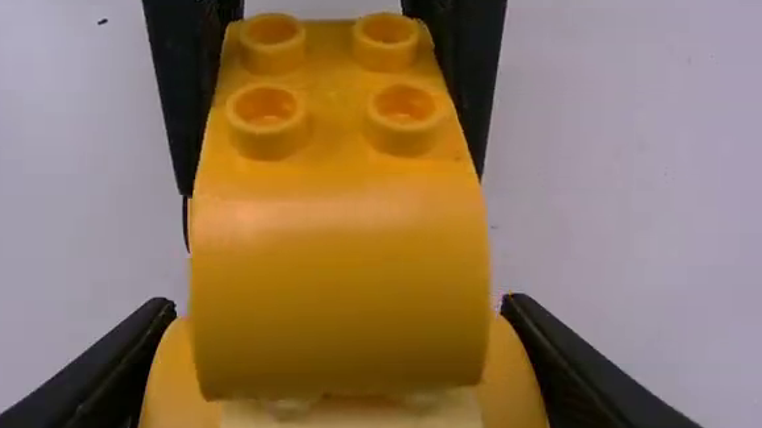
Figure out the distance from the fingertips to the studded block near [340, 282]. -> The gap is 0.038 metres.
